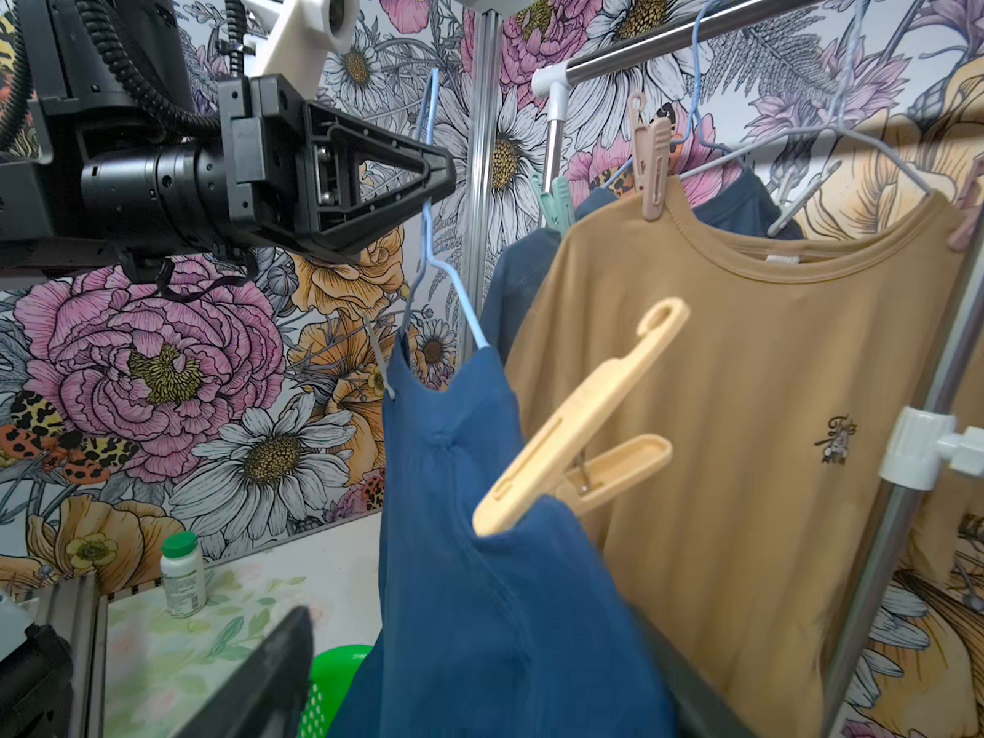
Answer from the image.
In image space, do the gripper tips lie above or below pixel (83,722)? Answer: Above.
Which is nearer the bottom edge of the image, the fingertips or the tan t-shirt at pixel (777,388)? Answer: The fingertips.
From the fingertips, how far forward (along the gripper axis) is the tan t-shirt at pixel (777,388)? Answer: 23.1 centimetres.
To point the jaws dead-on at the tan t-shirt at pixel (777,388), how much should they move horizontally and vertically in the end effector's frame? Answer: Right: 24.8 centimetres, then down: 6.0 centimetres.
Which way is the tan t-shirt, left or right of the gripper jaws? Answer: Right.
